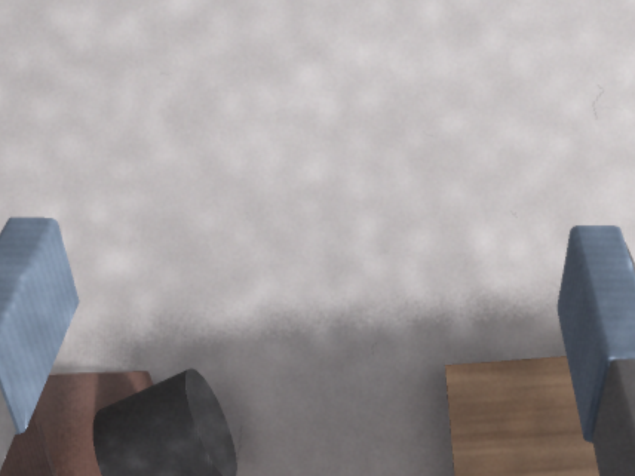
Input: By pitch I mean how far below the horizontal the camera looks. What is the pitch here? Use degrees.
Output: 79
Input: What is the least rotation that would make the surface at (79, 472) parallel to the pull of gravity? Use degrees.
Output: 0
